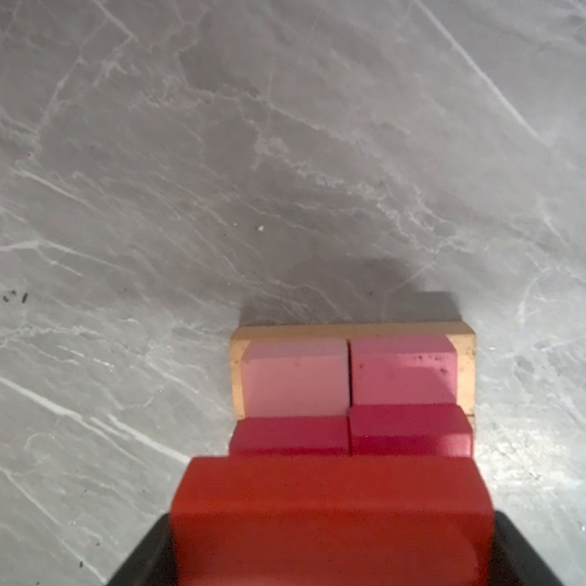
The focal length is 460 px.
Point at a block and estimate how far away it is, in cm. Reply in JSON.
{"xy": [316, 545], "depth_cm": 8.5}
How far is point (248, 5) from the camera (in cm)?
13.6
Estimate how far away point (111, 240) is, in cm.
14.8
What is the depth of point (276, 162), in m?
0.143
